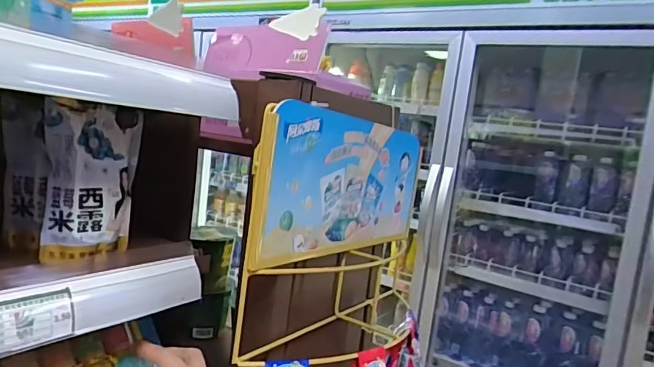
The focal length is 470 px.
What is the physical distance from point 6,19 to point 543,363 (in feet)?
5.850

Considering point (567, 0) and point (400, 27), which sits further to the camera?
point (400, 27)

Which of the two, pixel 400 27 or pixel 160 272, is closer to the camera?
pixel 160 272

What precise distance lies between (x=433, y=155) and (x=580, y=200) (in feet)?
1.653

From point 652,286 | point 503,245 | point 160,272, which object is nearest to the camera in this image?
point 160,272

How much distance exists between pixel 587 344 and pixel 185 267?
1515 millimetres

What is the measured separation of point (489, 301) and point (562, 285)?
0.247 meters

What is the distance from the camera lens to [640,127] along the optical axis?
1.430 meters

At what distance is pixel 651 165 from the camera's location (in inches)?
54.80

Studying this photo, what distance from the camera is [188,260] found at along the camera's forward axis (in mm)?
460

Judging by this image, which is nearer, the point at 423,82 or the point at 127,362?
the point at 127,362

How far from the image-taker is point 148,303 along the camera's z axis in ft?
1.339

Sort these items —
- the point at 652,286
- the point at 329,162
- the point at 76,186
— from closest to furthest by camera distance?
1. the point at 76,186
2. the point at 329,162
3. the point at 652,286

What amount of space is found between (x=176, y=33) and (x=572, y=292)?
4.906 ft

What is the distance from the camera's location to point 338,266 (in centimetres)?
55.9

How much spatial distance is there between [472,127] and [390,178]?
1086 millimetres

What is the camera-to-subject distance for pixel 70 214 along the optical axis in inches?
15.36

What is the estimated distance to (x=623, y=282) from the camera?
1392 mm

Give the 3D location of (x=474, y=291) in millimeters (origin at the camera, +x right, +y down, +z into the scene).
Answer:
(528, 386, 1702)

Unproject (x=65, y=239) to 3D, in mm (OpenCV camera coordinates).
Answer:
(-216, 47, 391)

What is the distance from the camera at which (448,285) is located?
170.9 cm

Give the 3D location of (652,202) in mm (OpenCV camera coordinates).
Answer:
(926, 54, 1350)

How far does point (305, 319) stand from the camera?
52.6 cm
